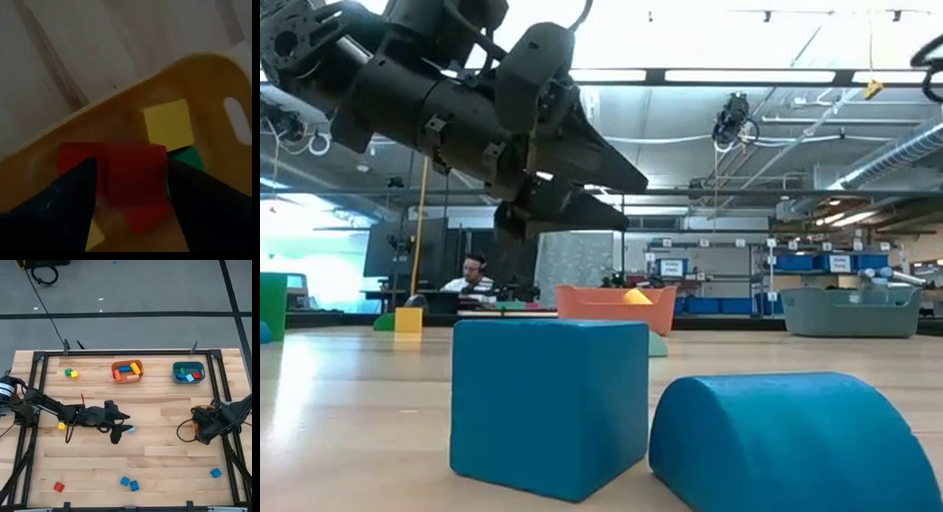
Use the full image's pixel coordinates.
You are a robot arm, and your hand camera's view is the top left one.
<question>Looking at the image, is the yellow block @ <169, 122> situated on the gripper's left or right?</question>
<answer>right</answer>
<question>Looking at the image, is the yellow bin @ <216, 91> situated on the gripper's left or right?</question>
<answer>right</answer>
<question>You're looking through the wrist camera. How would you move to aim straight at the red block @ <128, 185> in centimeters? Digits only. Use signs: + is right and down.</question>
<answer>(-0.4, +0.2)</answer>
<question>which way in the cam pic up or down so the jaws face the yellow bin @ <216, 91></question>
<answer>up</answer>
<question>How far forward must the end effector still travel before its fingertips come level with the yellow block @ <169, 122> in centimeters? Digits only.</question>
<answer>3.6</answer>
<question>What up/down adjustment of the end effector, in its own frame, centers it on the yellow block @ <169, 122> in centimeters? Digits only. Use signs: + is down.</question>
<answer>-1.0</answer>
